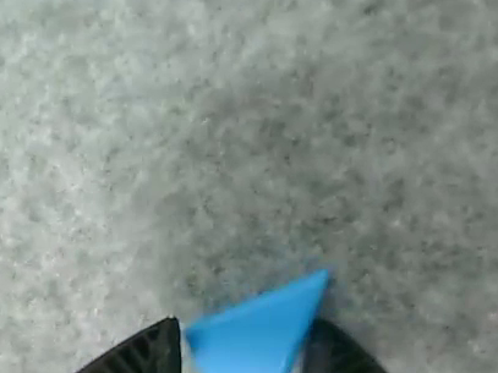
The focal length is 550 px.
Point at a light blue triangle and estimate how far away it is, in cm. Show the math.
Pixel: (250, 366)
Opposite edges: (188, 329), (289, 370)
Span in the image = √((289 − 188)² + (370 − 329)²) = 109 px
Actual span ≈ 2.3 cm
Depth = focal length × actual span ÷ span in the image = 550 × 2.3 ÷ 109 = 11.6 cm
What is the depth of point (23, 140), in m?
0.132
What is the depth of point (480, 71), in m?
0.105
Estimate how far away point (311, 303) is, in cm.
11.2
